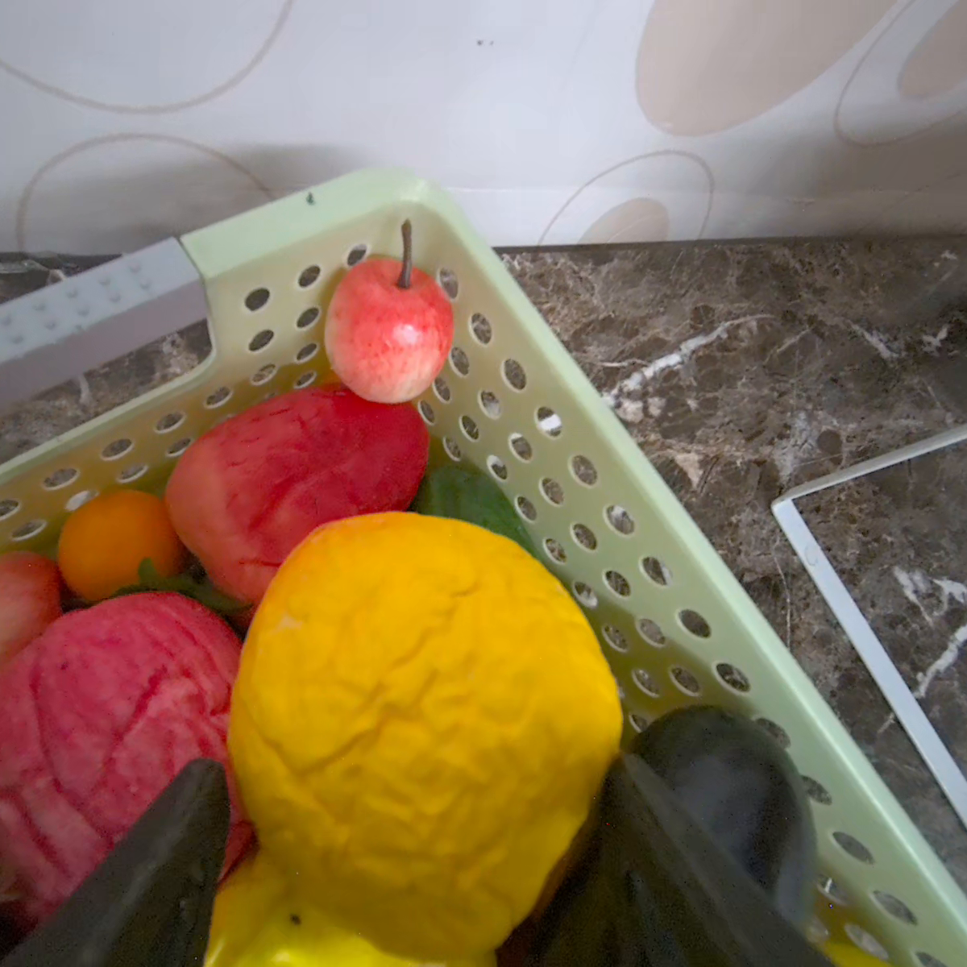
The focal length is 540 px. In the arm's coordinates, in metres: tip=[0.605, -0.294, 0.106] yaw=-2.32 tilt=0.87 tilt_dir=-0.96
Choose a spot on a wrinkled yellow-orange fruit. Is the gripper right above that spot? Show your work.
Wrinkled yellow-orange fruit: at (426, 716)
Spot straight below the gripper: (407, 797)
Error right in the image ≈ -0.002 m
Error up in the image ≈ 0.011 m
Image right, in the arm's axes = (cos(yaw), sin(yaw)) = (cos(-2.32), sin(-2.32)) = (-0.681, -0.732)
Image up, in the arm's axes = (-sin(yaw), cos(yaw)) = (0.732, -0.681)
Move = error right × image right + error up × image up = -0.002 × (-0.681, -0.732) + 0.011 × (0.732, -0.681) = (0.009, -0.006) m
New position = tip + move = (0.605, -0.294) + (0.009, -0.006) = (0.614, -0.300) m
Length of the move = √(0.009² + (-0.006)²) = 0.011 m
Lined up (within 0.02 m)? 0.011 < 0.02, so yes
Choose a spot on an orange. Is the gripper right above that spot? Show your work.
Orange: at (120, 532)
Spot straight below the gripper: (407, 797)
Error right in the image ≈ -0.067 m
Error up in the image ≈ 0.056 m
Image right, in the arm's axes = (cos(yaw), sin(yaw)) = (cos(-2.32), sin(-2.32)) = (-0.681, -0.732)
Image up, in the arm's axes = (-sin(yaw), cos(yaw)) = (0.732, -0.681)
Move = error right × image right + error up × image up = -0.067 × (-0.681, -0.732) + 0.056 × (0.732, -0.681) = (0.087, 0.011) m
New position = tip + move = (0.605, -0.294) + (0.087, 0.011) = (0.692, -0.283) m
Length of the move = √(0.087² + 0.011²) = 0.088 m
Lined up (within 0.02 m)? 0.088 ≥ 0.02, so no
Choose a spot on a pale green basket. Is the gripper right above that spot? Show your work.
Pale green basket: at (517, 414)
Spot straight below the gripper: (407, 797)
Error right in the image ≈ 0.036 m
Error up in the image ≈ 0.084 m
Image right, in the arm's axes = (cos(yaw), sin(yaw)) = (cos(-2.32), sin(-2.32)) = (-0.681, -0.732)
Image up, in the arm's axes = (-sin(yaw), cos(yaw)) = (0.732, -0.681)
Move = error right × image right + error up × image up = 0.036 × (-0.681, -0.732) + 0.084 × (0.732, -0.681) = (0.037, -0.084) m
New position = tip + move = (0.605, -0.294) + (0.037, -0.084) = (0.642, -0.378) m
Length of the move = √(0.037² + (-0.084)²) = 0.092 m
Lined up (within 0.02 m)? 0.092 ≥ 0.02, so no
